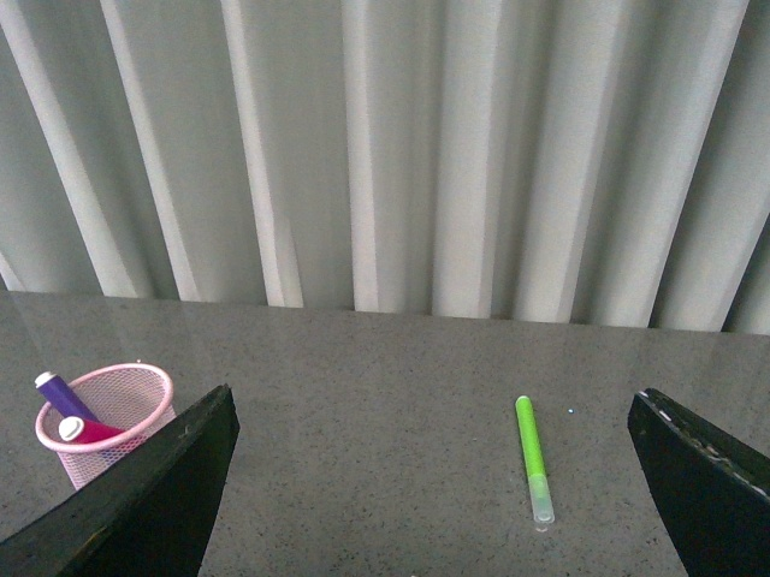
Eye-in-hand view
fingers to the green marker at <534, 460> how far I estimate 35.0 cm.
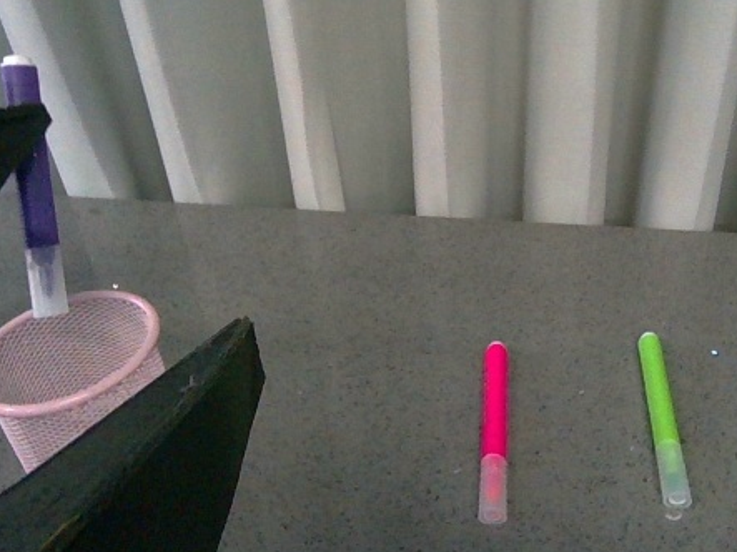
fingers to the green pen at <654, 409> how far I estimate 35.7 cm.
